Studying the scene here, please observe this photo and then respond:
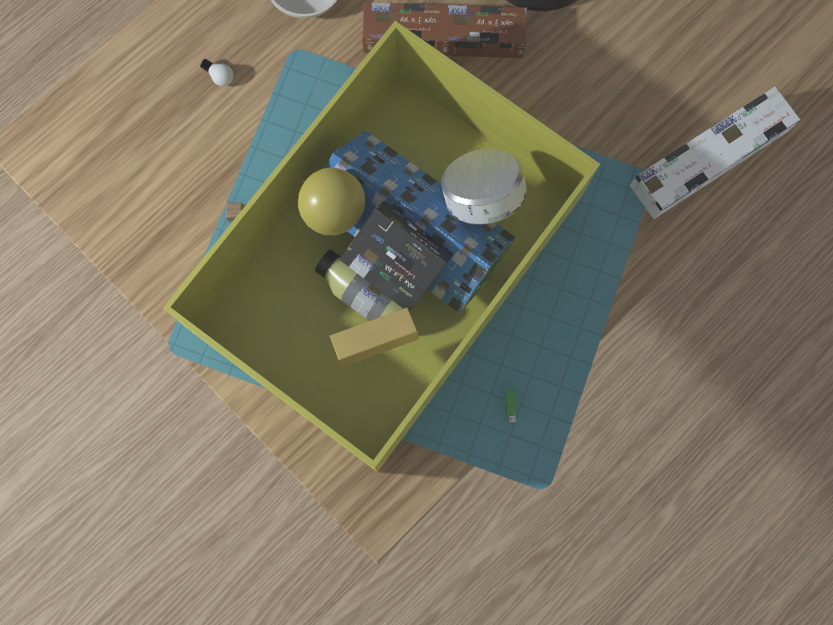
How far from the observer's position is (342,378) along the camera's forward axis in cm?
110.0

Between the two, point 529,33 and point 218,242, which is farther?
point 529,33

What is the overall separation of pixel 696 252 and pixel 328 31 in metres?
1.017

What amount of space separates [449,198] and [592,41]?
1.003 feet

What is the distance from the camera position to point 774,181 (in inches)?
77.53

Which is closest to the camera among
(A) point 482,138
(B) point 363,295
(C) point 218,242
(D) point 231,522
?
(C) point 218,242

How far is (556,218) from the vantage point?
1.016m

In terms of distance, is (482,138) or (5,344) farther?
(5,344)

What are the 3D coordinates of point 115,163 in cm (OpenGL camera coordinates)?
(-34.0, 16.9, -114.6)

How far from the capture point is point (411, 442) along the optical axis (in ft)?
3.580

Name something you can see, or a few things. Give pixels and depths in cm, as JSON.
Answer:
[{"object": "plug", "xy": [511, 405], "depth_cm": 109.3}, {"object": "box", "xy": [451, 28], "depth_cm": 114.1}]

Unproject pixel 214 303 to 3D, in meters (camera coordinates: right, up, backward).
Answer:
(-0.222, 0.010, -1.113)

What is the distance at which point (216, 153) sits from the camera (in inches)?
45.26

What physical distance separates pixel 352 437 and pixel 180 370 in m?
0.878

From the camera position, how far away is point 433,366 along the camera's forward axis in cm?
110.4

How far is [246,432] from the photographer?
6.116 feet

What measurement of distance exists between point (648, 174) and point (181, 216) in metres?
0.520

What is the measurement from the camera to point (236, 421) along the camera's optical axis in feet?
6.128
